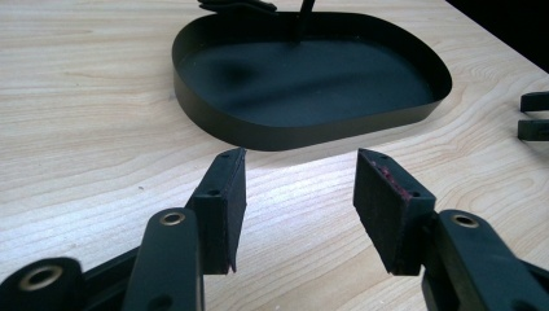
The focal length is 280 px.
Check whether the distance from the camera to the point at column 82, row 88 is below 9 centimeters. No.
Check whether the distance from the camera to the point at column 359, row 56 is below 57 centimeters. Yes.
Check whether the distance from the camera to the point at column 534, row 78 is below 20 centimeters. No.
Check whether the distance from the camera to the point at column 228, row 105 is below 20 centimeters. No.
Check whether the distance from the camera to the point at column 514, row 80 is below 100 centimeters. Yes.
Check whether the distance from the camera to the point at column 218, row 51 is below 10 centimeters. No.
